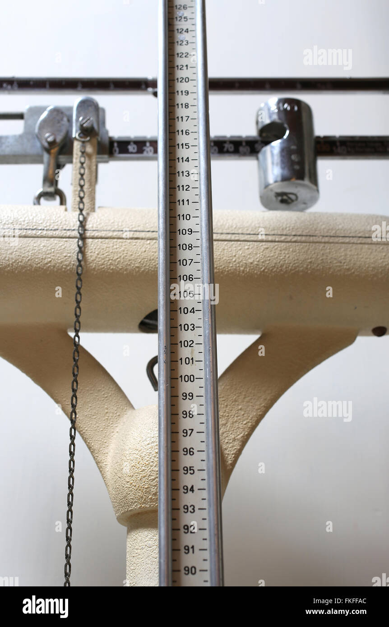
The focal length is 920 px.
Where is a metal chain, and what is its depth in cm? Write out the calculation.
Location: (76, 359)
Opposite edges: (67, 585), (82, 140)
Apparent size = sqrt((82 - 67)^2 + (585 - 140)^2) = 445 px
Physical size ≈ 28.0 cm
Distance = focal length * physical size / apparent size = 920 * 28.0 / 445 = 57.9 cm
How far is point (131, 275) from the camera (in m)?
0.582
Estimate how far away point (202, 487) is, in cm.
44.5
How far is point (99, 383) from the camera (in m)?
0.589
